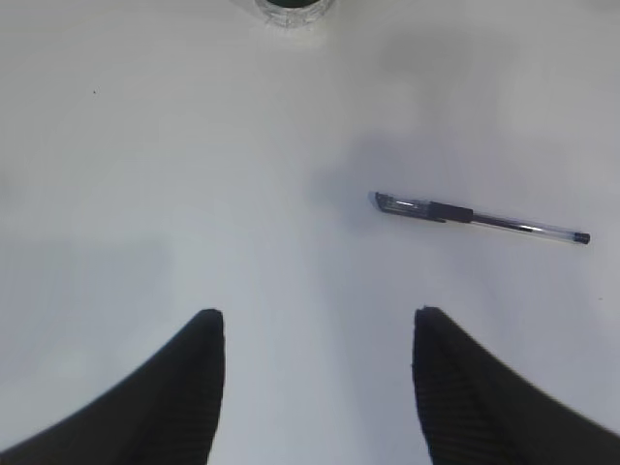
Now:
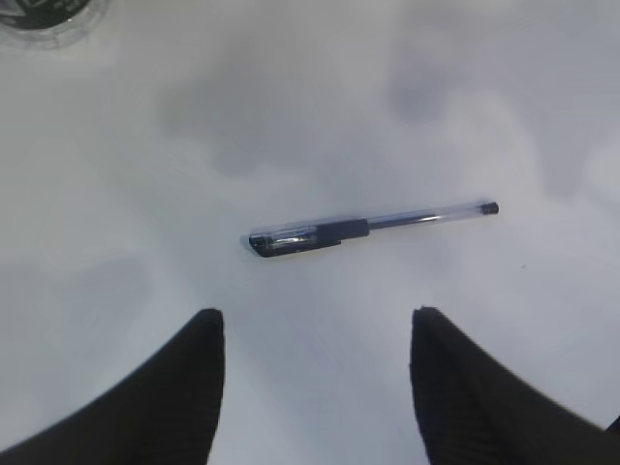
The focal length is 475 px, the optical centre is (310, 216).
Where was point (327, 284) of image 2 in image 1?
[425, 250]
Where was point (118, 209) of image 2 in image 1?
[289, 144]
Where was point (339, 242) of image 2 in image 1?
[444, 221]
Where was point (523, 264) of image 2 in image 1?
[602, 295]
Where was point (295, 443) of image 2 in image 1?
[363, 362]
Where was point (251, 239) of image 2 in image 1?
[377, 194]
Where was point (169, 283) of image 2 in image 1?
[307, 206]
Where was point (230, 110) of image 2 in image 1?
[389, 100]
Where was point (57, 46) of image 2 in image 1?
[286, 25]
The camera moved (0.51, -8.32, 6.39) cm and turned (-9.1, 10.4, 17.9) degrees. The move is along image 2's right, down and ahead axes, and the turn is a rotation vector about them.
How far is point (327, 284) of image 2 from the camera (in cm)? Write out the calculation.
In image 1: (425, 250)
Lens distortion: small
Corrected for the turn = (425, 250) rotated by (9.1, -10.4, -17.9) degrees = (331, 152)
Shift in y = 152 - 284 = -132 px
Pixels from centre = 152 - 216 = -64 px
Depth = (focal length × move down - pixels from centre × move ahead) / shift = (475 × (-8.32) - (-64) × 6.39) / (-132) = (-3952 - (-408.96)) / (-132) = -3543.04 / (-132) = 26.8 cm
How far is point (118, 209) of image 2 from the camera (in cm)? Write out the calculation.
In image 1: (289, 144)
Lens distortion: small
Corrected for the turn = (289, 144) rotated by (9.1, -10.4, -17.9) degrees = (165, 87)
Shift in y = 87 - 209 = -122 px
Pixels from centre = 87 - 216 = -129 px
Depth = (focal length × move down - pixels from centre × move ahead) / shift = (475 × (-8.32) - (-129) × 6.39) / (-122) = (-3952 - (-824.31)) / (-122) = -3127.69 / (-122) = 25.6 cm
